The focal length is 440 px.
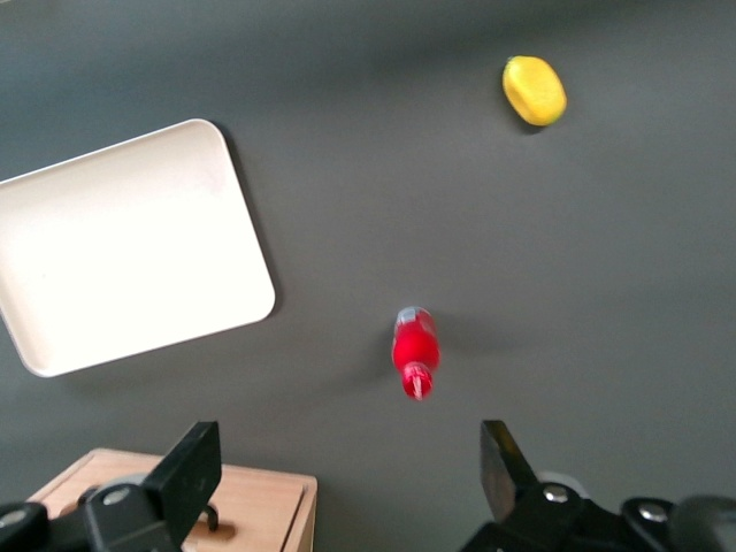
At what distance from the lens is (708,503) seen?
0.09m

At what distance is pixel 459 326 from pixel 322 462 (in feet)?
0.89

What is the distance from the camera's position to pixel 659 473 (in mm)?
597

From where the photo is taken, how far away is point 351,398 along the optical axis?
1.958 feet

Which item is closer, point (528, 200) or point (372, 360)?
point (528, 200)

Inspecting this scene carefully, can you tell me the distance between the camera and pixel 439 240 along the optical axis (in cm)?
55.6

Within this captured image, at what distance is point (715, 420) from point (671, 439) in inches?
2.43

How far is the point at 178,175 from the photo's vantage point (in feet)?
1.82

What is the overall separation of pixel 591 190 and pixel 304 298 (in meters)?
0.38

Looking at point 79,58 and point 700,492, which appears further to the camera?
point 700,492

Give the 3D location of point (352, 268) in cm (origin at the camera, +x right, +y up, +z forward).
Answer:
(-2.6, 1.0, 56.7)

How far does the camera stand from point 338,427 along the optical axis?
1.984 feet

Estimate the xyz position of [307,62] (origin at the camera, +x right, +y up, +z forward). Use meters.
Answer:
(-0.078, 0.256, 0.527)

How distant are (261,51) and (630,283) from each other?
537 millimetres

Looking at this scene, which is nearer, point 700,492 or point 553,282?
point 553,282

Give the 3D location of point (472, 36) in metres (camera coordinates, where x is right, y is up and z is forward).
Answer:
(0.116, 0.282, 0.515)

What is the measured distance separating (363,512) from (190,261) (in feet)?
1.38

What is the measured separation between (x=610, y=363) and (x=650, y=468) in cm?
16.4

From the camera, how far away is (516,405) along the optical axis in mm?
589

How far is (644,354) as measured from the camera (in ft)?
1.87

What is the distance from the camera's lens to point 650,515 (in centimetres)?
8.6
